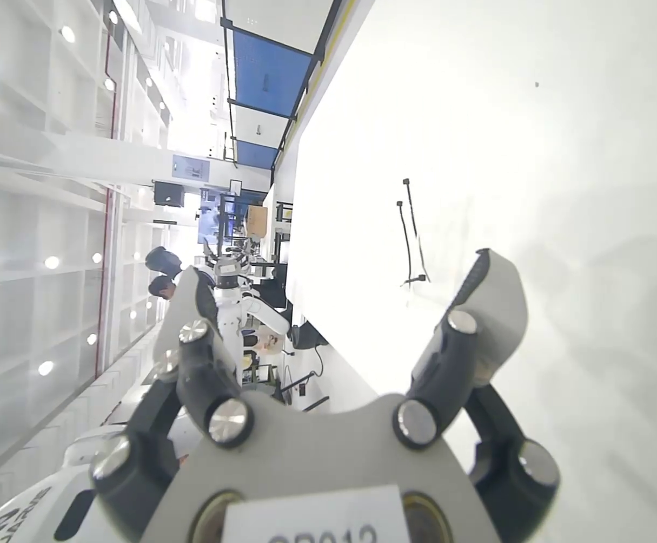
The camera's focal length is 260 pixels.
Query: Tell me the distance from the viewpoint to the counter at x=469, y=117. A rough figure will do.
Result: Approx. 20cm.
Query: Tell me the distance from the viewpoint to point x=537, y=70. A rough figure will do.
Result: Approx. 15cm.
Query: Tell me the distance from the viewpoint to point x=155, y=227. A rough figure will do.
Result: Approx. 509cm.
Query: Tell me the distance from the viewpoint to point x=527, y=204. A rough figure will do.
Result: Approx. 16cm.
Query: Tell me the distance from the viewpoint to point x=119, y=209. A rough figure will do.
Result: Approx. 470cm.
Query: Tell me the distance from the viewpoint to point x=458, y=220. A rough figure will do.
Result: Approx. 21cm.
